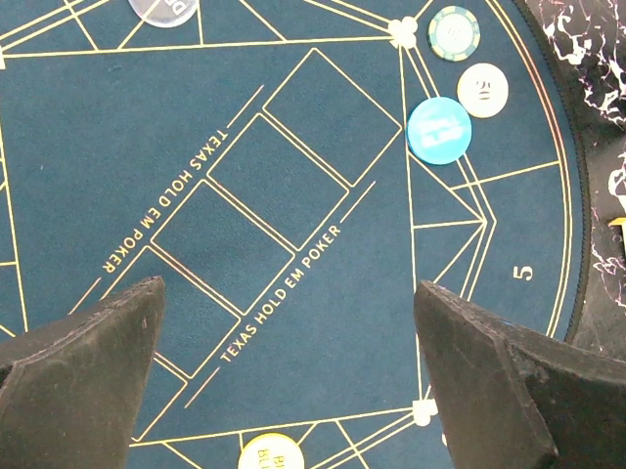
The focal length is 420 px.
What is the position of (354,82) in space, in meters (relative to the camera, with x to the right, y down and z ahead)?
(0.030, -0.113, 0.316)

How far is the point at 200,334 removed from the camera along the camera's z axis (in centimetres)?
31.2

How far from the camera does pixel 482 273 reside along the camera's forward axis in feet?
1.120

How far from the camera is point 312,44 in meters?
0.310

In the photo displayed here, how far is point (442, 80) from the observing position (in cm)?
32.6

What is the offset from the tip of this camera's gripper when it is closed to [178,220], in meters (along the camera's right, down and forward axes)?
(-0.089, -0.029, 0.155)

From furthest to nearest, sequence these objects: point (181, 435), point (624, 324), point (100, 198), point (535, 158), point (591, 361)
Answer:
point (624, 324) > point (535, 158) > point (181, 435) > point (100, 198) > point (591, 361)

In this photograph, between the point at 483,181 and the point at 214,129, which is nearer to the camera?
the point at 214,129

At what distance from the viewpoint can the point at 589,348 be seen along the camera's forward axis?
36.5 centimetres

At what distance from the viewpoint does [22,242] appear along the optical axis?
28.8 centimetres

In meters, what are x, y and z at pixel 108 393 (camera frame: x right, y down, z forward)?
(-0.052, 0.040, 0.103)

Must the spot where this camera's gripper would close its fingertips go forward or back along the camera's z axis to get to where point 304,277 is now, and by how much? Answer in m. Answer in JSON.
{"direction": "forward", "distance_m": 0.172}

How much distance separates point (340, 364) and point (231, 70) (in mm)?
235

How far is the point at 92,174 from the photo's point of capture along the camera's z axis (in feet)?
0.958

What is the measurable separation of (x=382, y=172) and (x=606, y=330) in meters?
0.239

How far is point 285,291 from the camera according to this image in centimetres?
31.9

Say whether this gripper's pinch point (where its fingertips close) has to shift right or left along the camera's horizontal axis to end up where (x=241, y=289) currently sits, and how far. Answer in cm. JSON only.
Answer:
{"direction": "left", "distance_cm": 4.5}

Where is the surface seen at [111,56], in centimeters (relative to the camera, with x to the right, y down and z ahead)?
(-14.1, -12.5, 28.9)

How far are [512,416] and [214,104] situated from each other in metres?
0.276

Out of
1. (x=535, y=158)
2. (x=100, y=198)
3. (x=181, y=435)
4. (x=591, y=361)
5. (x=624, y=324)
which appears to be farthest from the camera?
(x=624, y=324)

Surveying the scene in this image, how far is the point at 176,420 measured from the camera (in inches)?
12.34

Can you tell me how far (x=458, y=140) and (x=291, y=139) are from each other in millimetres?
126

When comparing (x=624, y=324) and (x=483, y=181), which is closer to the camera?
(x=483, y=181)

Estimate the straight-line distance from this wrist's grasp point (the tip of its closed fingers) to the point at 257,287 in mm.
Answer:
171

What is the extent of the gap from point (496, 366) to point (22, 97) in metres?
0.330

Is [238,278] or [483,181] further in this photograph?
[483,181]

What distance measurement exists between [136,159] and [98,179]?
0.099ft
